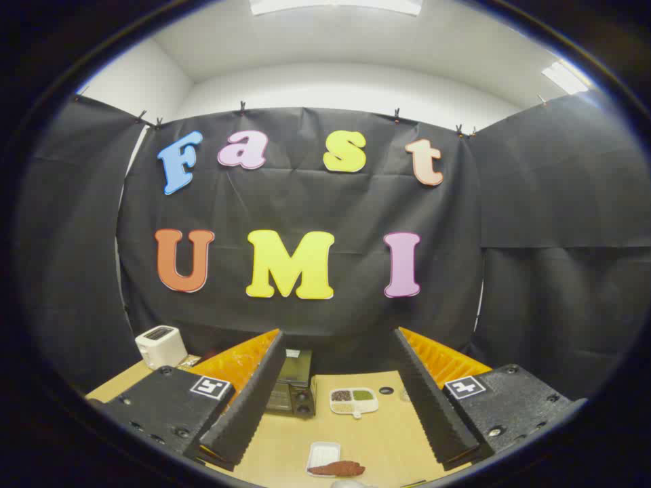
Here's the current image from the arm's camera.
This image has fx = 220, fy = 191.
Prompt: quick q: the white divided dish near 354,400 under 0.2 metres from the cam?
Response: nope

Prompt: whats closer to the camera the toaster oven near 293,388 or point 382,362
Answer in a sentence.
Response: The toaster oven near 293,388 is closer to the camera.

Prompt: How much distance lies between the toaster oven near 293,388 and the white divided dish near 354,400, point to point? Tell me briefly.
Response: approx 0.280 metres

